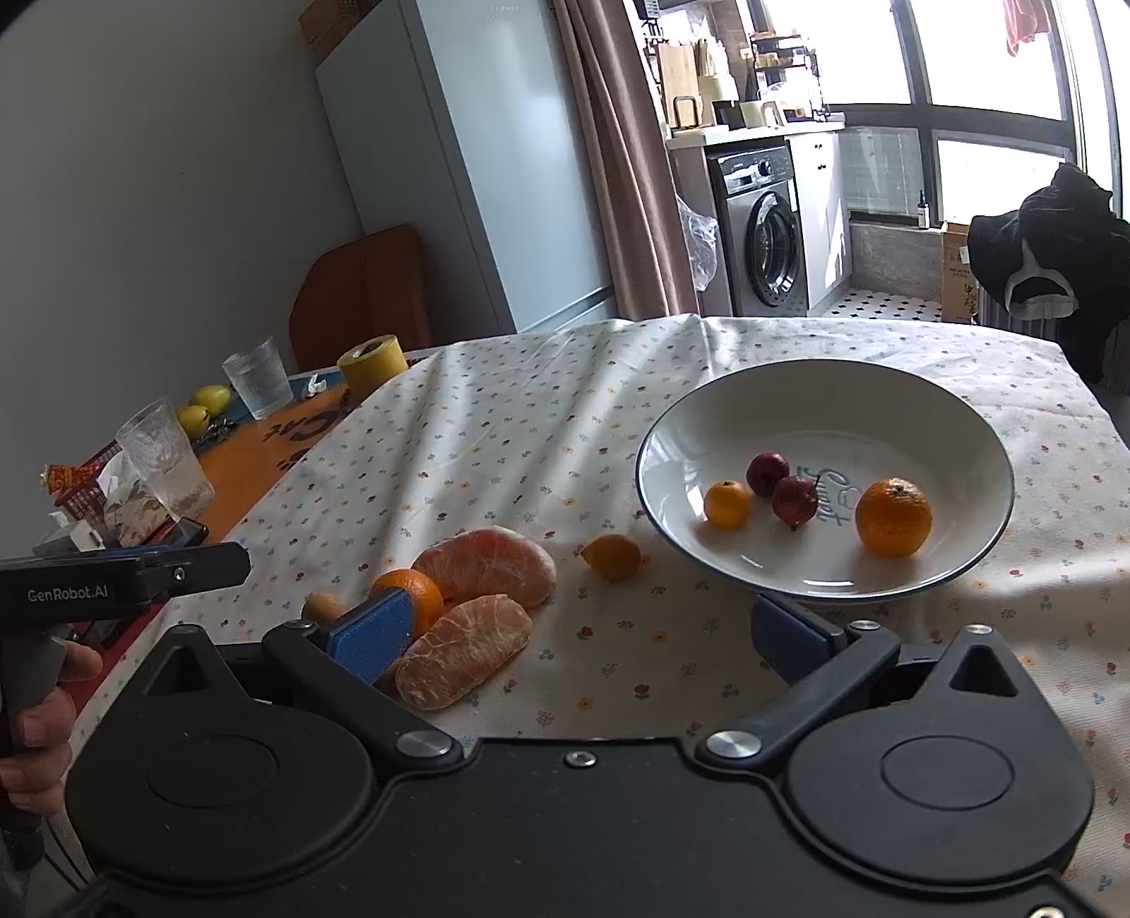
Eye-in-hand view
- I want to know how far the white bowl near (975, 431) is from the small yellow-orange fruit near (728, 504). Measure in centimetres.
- It comes to 15.4 centimetres.
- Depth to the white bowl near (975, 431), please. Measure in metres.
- The depth is 0.235 metres.
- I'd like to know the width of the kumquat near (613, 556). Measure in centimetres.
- 2.7 centimetres wide.
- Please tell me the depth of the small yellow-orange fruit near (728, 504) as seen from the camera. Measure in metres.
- Estimated at 0.264 metres.
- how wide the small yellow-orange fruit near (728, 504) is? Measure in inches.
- Probably around 1.1 inches.
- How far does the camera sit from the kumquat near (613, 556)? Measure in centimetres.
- Close to 26.4 centimetres.
